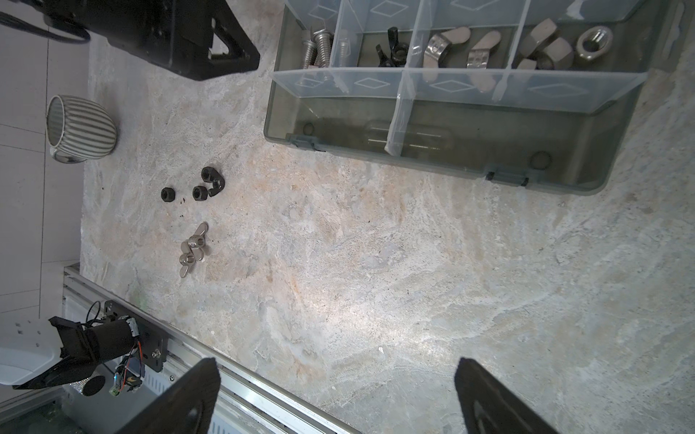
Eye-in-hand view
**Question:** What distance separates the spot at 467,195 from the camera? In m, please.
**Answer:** 0.236 m

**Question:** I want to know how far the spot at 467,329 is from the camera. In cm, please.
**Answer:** 24.0 cm

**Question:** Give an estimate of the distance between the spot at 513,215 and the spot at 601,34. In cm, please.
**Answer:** 13.7 cm

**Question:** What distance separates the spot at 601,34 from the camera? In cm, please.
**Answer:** 18.5 cm

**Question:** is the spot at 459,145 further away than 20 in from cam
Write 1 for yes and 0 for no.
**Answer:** 0

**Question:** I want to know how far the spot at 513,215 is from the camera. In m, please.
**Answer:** 0.222 m

